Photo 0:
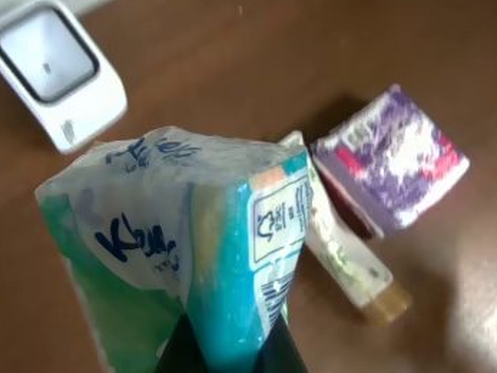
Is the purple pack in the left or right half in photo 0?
right
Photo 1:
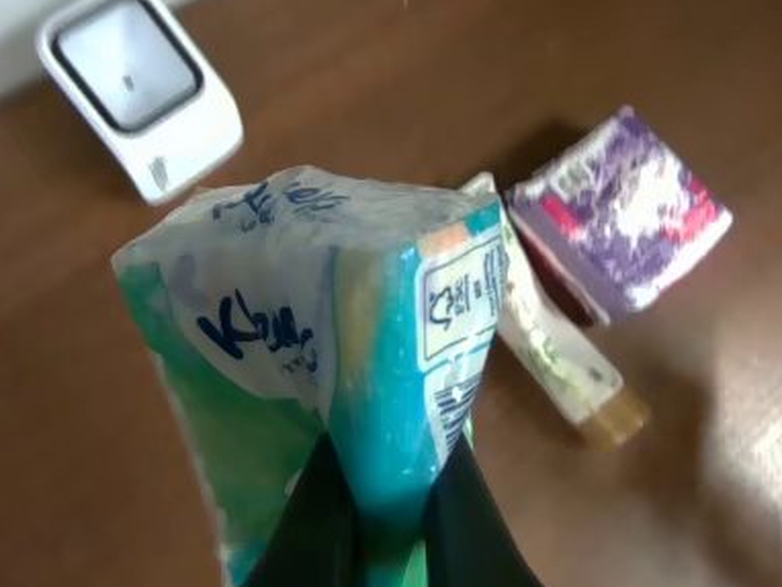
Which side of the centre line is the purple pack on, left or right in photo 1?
right
